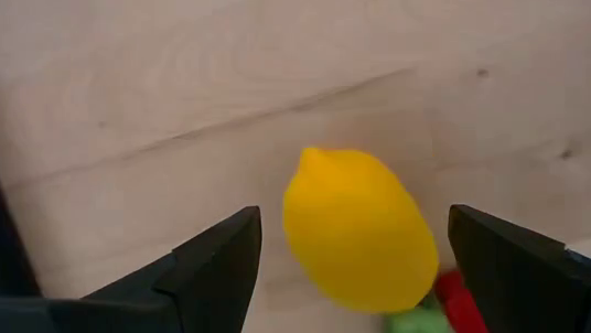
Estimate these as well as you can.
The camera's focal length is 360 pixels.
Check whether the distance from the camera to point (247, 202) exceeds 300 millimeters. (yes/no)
No
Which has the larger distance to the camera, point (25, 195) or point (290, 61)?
Point (25, 195)
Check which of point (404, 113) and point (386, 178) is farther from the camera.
Point (404, 113)
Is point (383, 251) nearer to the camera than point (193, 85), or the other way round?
Point (383, 251)
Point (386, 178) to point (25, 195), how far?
171 millimeters
